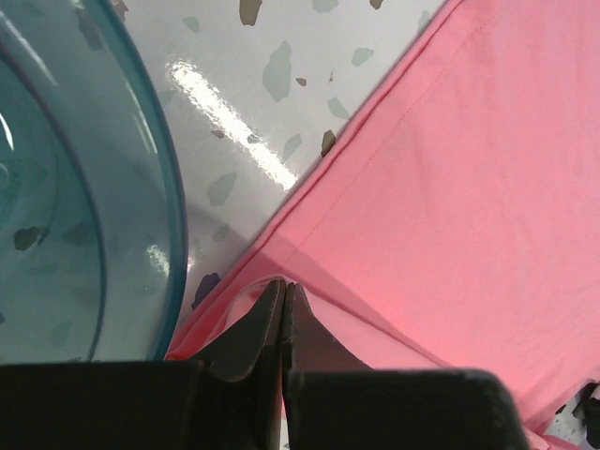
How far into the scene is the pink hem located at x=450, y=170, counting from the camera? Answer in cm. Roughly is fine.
22
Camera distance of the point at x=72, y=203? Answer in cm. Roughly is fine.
13
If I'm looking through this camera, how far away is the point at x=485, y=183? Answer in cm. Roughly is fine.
24
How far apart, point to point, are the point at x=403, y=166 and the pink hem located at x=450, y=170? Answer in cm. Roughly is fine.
4
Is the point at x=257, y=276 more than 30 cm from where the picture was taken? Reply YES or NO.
NO
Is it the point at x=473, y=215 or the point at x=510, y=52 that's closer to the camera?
point at x=510, y=52
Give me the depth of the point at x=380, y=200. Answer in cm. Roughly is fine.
20
